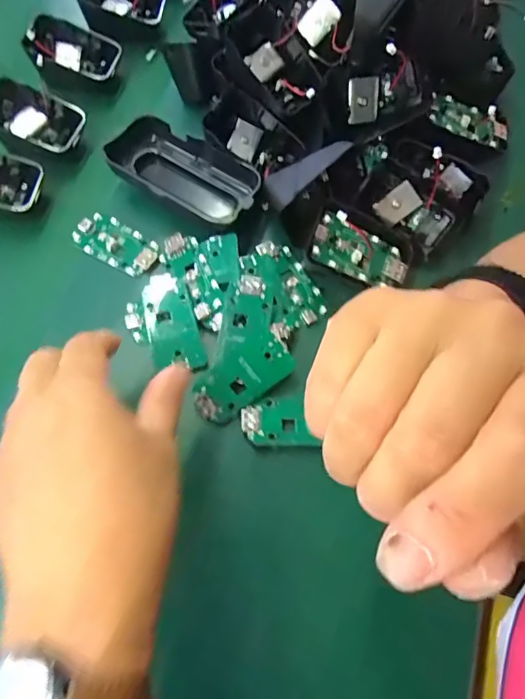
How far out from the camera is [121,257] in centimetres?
32.7

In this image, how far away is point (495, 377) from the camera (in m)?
0.118

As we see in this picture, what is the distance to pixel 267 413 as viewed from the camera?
0.283 meters

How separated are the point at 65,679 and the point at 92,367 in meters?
0.111

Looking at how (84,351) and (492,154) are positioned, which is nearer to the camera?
(84,351)

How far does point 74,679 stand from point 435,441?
12.2 cm

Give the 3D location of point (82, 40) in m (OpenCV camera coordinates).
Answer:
(-0.150, -0.258, 0.398)

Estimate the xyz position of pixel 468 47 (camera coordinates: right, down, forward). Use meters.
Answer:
(0.145, -0.212, 0.335)

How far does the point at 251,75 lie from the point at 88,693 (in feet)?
1.130

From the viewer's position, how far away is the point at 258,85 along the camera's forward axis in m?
0.327

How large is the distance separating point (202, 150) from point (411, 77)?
0.150 m

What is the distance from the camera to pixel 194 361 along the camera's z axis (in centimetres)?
29.4

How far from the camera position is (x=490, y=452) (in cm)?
10.2

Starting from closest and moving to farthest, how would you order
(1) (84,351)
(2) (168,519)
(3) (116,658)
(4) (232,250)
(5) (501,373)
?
(5) (501,373), (3) (116,658), (2) (168,519), (1) (84,351), (4) (232,250)

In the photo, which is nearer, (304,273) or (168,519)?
(168,519)

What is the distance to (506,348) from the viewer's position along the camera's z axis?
0.408 feet

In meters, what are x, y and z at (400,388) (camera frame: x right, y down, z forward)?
(0.036, 0.010, 0.126)

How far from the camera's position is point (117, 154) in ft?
1.163

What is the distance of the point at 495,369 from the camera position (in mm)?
120

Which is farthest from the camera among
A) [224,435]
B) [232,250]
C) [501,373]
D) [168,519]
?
[232,250]

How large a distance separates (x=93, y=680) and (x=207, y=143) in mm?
309

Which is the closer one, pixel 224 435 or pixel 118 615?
pixel 118 615

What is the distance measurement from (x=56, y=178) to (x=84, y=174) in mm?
22
